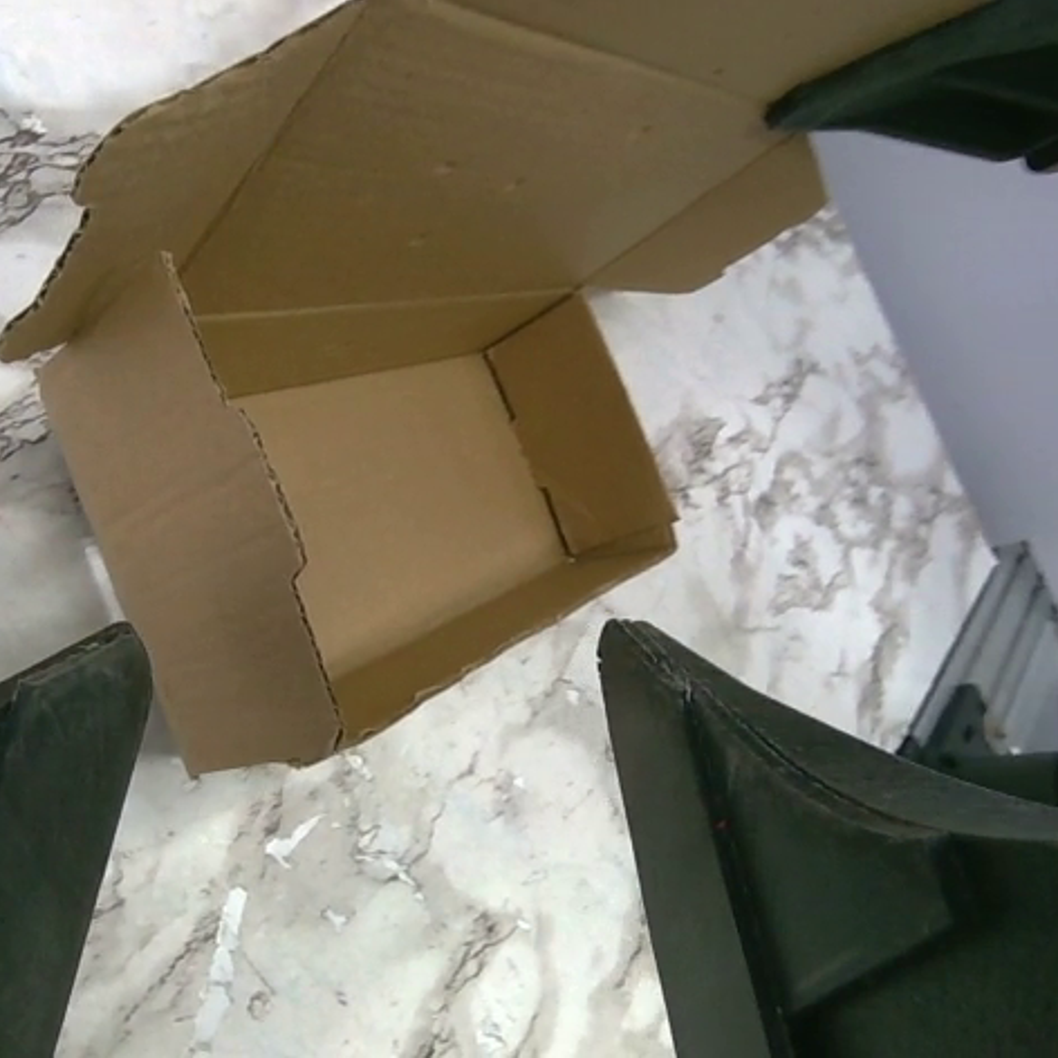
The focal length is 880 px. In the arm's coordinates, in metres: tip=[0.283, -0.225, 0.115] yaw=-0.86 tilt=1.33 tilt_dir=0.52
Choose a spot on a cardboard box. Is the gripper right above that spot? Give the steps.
Cardboard box: at (355, 480)
Spot straight below the gripper: (138, 726)
Offset right in the image ~ 0.060 m
Offset up in the image ~ 0.084 m
Image right, in the arm's axes = (cos(yaw), sin(yaw)) = (cos(-0.86), sin(-0.86)) = (0.652, -0.758)
Image up, in the arm's axes = (-sin(yaw), cos(yaw)) = (0.758, 0.652)
Move = offset right * image right + offset up * image up = 0.060 * (0.652, -0.758) + 0.084 * (0.758, 0.652) = (0.103, 0.009) m
Goal = tip + move = (0.283, -0.225) + (0.103, 0.009) = (0.386, -0.216) m
Distance to move = sqrt(0.103**2 + 0.009**2) = 0.103 m
Lined up (within 0.02 m)? 0.103 >= 0.02, so no
